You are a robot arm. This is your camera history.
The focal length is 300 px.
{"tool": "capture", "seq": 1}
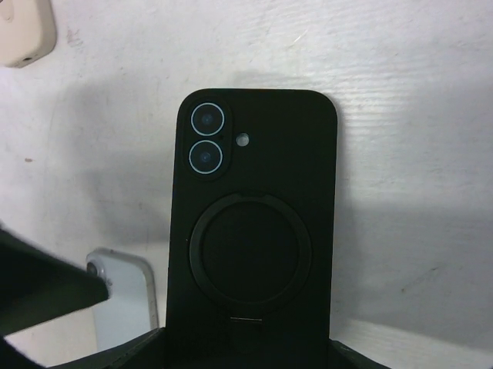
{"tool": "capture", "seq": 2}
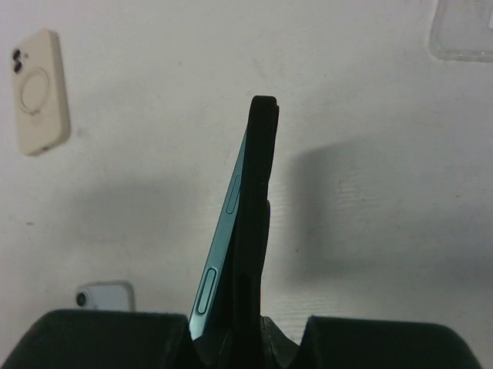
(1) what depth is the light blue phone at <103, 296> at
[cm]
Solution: about 30.4 centimetres
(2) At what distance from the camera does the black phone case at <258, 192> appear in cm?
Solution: about 11.2 centimetres
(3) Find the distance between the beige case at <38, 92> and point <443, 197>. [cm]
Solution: about 40.4 centimetres
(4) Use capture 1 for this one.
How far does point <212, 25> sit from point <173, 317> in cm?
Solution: about 13.2 centimetres
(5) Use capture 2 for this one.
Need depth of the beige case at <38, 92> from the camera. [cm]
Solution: about 33.6 centimetres
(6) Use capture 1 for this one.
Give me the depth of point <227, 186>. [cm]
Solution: about 12.8 centimetres
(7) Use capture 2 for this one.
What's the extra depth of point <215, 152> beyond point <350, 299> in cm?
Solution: about 4.0 centimetres
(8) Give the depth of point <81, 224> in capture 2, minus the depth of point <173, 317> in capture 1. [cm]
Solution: 20.1 centimetres
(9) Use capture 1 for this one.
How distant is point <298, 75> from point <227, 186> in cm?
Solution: about 5.7 centimetres
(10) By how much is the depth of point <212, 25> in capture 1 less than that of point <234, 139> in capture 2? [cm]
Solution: 11.4 centimetres
